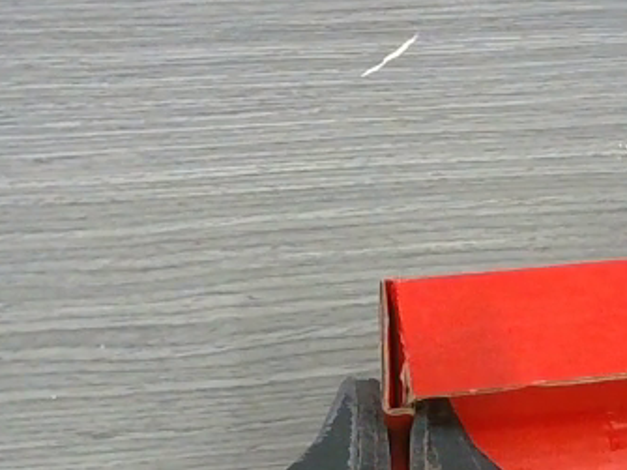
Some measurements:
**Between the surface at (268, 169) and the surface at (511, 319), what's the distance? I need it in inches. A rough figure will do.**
5 inches

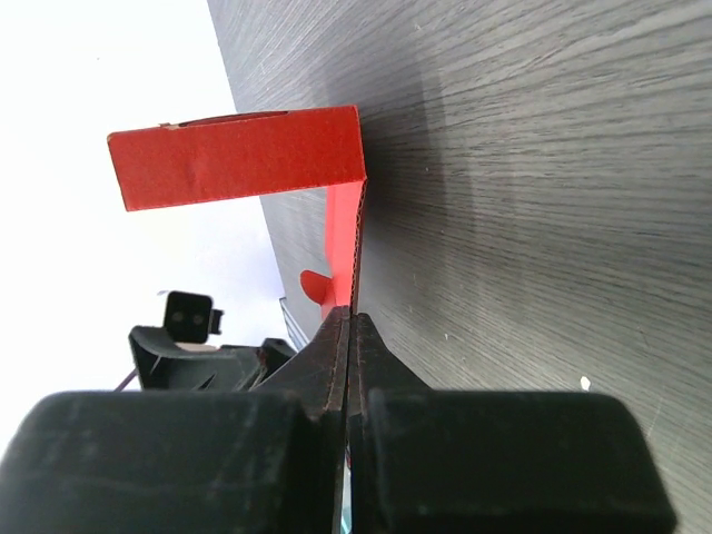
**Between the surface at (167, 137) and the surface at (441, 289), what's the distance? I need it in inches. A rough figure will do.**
5 inches

